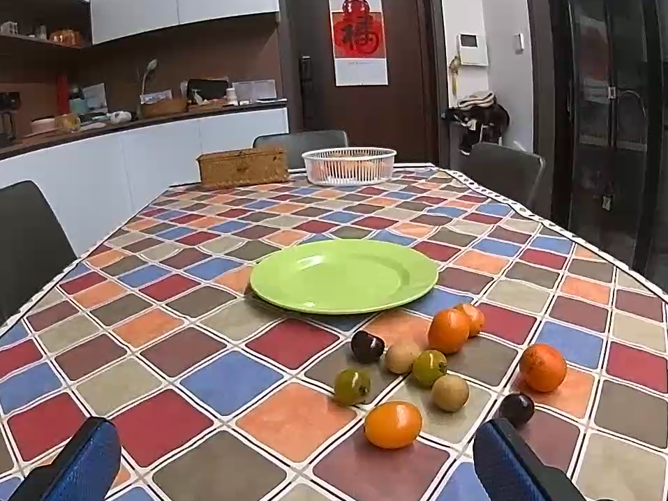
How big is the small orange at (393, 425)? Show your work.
Actual size ~ 3.1 cm
Edge pixels: (393, 401), (393, 449)
Size in pixels = 449 - 401 = 48 px
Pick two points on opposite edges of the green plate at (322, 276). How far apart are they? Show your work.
Actual size ~ 21.5 cm
Edge pixels: (250, 277), (436, 277)
Size in pixels = 436 - 250 = 186 px
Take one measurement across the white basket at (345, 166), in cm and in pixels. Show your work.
Actual size ~ 23.5 cm
Edge pixels: (305, 167), (393, 167)
Size in pixels = 393 - 305 = 88 px
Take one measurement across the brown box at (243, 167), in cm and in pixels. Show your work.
Actual size ~ 24.5 cm
Edge pixels: (199, 172), (285, 163)
Size in pixels = sqrt((285 - 199)**2 + (172 - 163)**2) = 86 px
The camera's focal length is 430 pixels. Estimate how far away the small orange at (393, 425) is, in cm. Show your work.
Distance from the camera = focal length * actual size / size in pixels = 430 * 3.1 / 48 = 27.8 cm
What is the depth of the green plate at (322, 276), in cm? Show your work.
Distance from the camera = focal length * actual size / size in pixels = 430 * 21.5 / 186 = 49.7 cm
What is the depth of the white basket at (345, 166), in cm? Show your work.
Distance from the camera = focal length * actual size / size in pixels = 430 * 23.5 / 88 = 114.8 cm
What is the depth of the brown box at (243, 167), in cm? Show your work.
Distance from the camera = focal length * actual size / size in pixels = 430 * 24.5 / 86 = 122.5 cm
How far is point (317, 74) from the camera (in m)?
2.370
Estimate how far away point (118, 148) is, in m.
1.979
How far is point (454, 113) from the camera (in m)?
2.177
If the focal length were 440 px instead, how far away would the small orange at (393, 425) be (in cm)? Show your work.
Distance from the camera = focal length * actual size / size in pixels = 440 * 3.1 / 48 = 28.4 cm
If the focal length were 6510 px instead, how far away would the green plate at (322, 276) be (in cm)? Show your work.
Distance from the camera = focal length * actual size / size in pixels = 6510 * 21.5 / 186 = 752.5 cm
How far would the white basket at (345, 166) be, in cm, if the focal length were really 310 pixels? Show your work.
Distance from the camera = focal length * actual size / size in pixels = 310 * 23.5 / 88 = 82.8 cm
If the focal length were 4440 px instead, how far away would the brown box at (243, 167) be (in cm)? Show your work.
Distance from the camera = focal length * actual size / size in pixels = 4440 * 24.5 / 86 = 1264.9 cm
